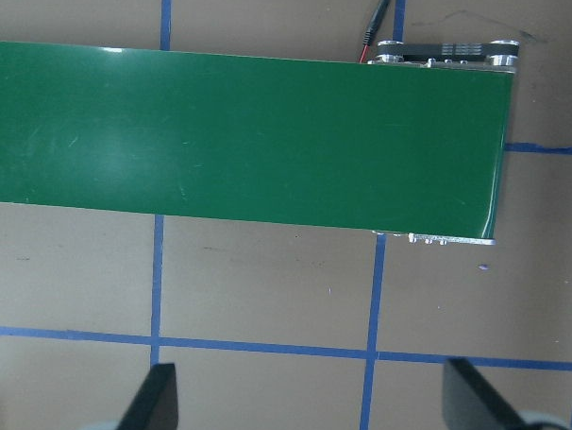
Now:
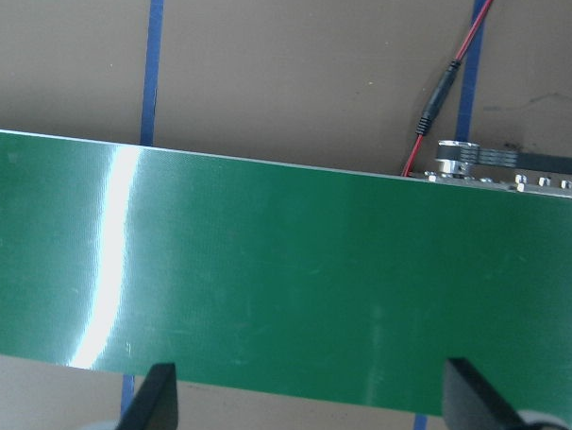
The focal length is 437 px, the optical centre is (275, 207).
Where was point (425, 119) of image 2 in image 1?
[369, 33]
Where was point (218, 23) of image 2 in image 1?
out of view
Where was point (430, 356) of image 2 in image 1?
[376, 190]
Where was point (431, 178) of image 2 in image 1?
[370, 64]
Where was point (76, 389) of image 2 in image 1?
[117, 256]
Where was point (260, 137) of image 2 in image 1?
[249, 53]
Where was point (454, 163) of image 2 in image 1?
[388, 56]
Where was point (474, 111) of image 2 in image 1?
[405, 26]
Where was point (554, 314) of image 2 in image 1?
[460, 154]
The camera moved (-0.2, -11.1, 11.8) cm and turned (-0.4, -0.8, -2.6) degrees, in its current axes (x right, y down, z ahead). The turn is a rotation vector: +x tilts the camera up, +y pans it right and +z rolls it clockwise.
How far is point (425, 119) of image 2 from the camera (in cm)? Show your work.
Same point in image 1: (369, 33)
Lens distortion: small
With the camera's turn undone = (369, 33) rotated by (0.4, 0.8, 2.6) degrees = (384, 34)
Disparity in y = 34 - 119 = -85 px
Pixels from centre = 34 - 207 = -173 px
Depth = (focal length * move down - pixels from centre * move ahead) / disparity = (437 * (-11.1) - (-173) * 11.8) / (-85) = (-4850.7 - (-2041.4)) / (-85) = -2809.3 / (-85) = 33.1 cm
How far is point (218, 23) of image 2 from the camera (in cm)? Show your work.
Same point in image 1: out of view, so can't triangulate
Estimated depth ≈ 33.3 cm
